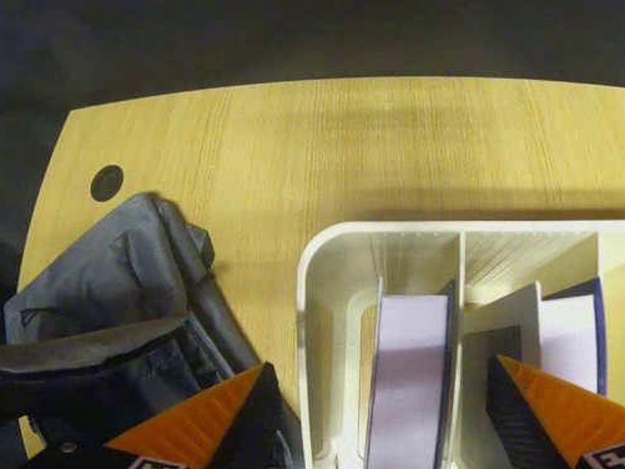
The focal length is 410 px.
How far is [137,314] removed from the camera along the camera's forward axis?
354mm

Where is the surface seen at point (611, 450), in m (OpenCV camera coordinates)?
(0.068, 0.062, 0.061)

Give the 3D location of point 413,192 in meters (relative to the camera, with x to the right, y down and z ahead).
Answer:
(0.103, -0.048, 0.399)

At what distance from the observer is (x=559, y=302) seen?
0.13 metres

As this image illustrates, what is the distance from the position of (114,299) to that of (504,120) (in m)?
0.48

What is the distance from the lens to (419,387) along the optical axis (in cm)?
12.8

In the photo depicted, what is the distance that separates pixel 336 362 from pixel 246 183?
23.3cm

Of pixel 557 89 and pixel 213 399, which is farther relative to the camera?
pixel 557 89

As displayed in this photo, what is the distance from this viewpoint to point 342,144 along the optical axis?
0.43m

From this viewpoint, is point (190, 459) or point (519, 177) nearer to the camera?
point (190, 459)

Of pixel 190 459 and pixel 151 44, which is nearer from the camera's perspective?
pixel 190 459

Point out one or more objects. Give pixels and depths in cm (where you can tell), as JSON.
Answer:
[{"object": "bookshelf", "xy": [326, 313]}, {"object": "schoolbag", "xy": [115, 313], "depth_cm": 35.8}]

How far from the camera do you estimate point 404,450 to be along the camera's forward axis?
121 mm

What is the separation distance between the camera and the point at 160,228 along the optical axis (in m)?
0.40

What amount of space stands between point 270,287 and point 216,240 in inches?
3.32

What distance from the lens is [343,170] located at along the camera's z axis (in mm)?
420

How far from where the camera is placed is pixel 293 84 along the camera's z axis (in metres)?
0.47

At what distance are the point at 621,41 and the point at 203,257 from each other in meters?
0.51
